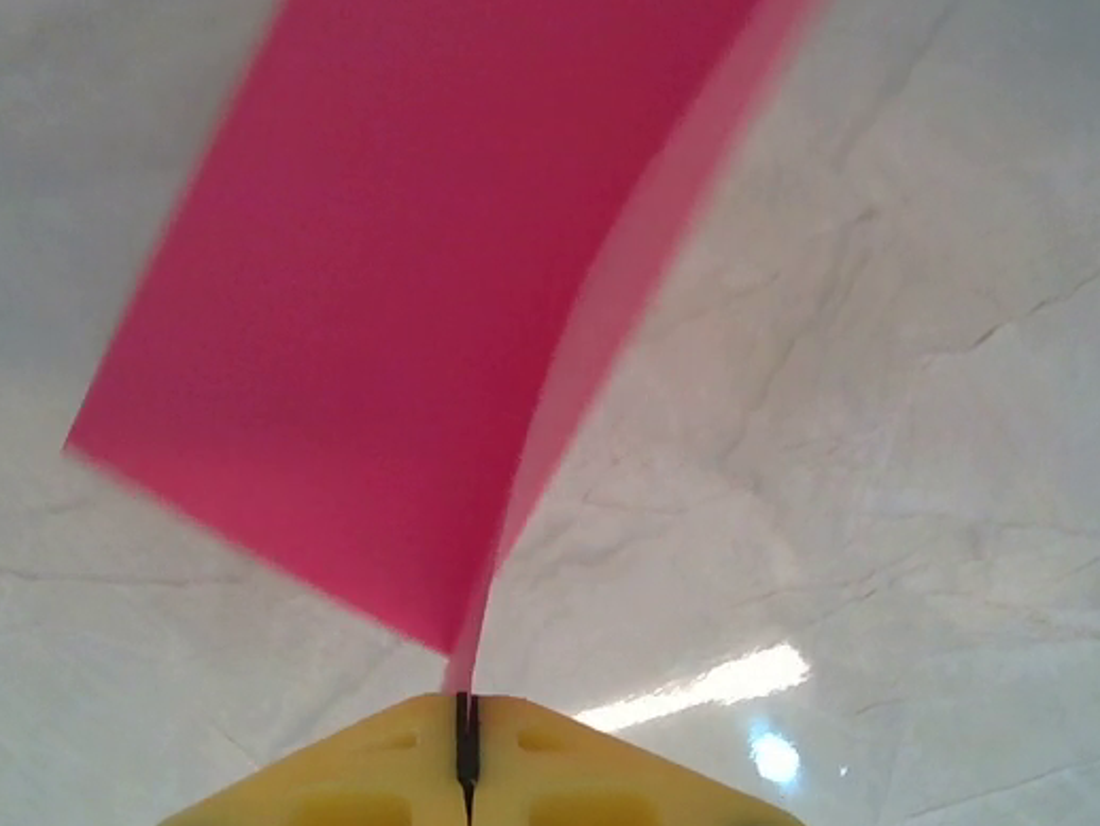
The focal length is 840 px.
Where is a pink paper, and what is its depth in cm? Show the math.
Position in the image: (478, 128)
Edge pixels: (241, 90), (646, 296)
Size in the image = √((646 − 241)² + (296 − 90)²) = 454 px
Physical size ≈ 12.3 cm
Depth = focal length × physical size / size in the image = 840 × 12.3 / 454 = 22.8 cm
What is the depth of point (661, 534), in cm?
24.1
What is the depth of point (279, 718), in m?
0.224
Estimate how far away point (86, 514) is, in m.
0.214
